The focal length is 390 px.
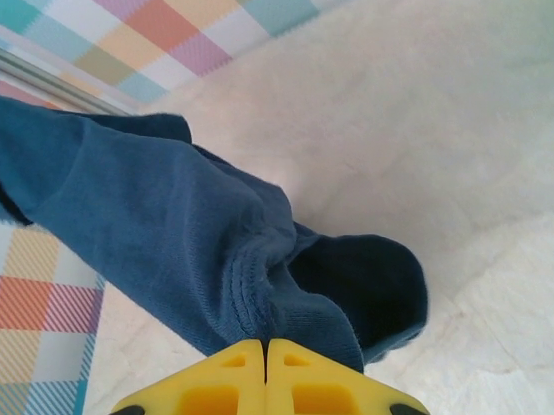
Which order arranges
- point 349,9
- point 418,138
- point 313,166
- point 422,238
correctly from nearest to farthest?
point 422,238 < point 418,138 < point 313,166 < point 349,9

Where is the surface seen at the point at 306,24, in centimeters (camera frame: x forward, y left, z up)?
(59.4, -4.4, 27.4)

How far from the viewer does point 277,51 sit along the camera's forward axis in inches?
24.30

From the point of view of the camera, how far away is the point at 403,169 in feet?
1.419

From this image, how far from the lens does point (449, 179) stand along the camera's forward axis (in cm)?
40.0

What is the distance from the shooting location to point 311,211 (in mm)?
490

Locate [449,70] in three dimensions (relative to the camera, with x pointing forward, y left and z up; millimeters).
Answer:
(434, -186, 148)

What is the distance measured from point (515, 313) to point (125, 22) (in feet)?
2.132

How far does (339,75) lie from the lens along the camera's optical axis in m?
0.527

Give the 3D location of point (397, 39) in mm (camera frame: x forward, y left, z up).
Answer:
(487, -146, 204)

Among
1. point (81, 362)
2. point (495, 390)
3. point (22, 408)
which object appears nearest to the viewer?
point (495, 390)

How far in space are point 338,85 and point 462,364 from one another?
1.166ft

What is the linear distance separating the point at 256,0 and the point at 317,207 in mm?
320

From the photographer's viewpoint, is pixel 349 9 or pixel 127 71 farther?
pixel 127 71

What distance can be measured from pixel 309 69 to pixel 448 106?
8.46 inches

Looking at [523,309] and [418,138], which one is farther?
[418,138]

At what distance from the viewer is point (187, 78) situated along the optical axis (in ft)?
2.446

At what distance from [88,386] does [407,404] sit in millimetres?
765

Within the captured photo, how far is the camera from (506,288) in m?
0.343

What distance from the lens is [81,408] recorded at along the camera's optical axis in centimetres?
71.3

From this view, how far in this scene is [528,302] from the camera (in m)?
0.331

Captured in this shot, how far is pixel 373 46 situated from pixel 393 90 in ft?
0.254
